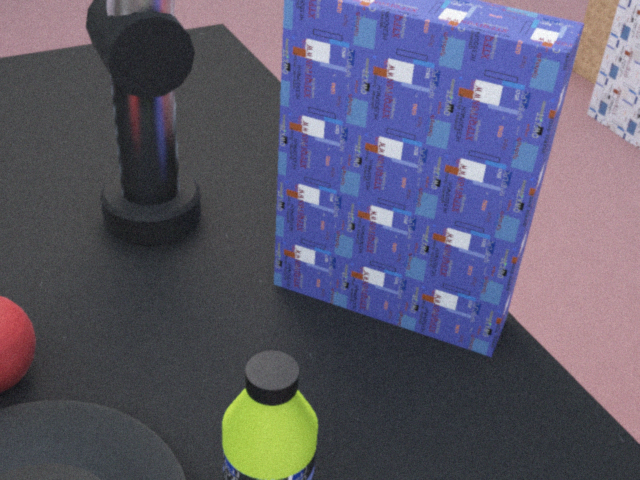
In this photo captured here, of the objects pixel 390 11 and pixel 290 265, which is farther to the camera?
pixel 290 265

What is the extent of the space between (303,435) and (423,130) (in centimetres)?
24.4

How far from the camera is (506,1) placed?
12.204ft

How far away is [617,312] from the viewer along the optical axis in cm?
213.8

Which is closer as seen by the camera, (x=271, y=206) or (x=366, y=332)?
(x=366, y=332)

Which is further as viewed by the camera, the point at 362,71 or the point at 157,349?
the point at 157,349

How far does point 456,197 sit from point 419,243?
0.06 metres

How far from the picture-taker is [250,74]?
108.4 centimetres

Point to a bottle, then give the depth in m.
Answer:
(270, 424), 0.478 m

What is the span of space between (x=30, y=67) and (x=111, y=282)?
436 millimetres

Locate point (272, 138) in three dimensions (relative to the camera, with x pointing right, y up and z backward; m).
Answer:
(-0.054, 0.115, -0.964)

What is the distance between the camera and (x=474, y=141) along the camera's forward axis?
0.60 m

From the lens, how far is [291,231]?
2.364ft

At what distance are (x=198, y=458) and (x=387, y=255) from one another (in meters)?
0.22

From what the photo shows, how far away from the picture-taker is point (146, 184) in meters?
0.78

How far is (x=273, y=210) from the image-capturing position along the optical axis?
0.85 meters

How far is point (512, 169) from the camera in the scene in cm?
60.3

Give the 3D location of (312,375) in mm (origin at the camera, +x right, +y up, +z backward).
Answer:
(-6, -108, -681)
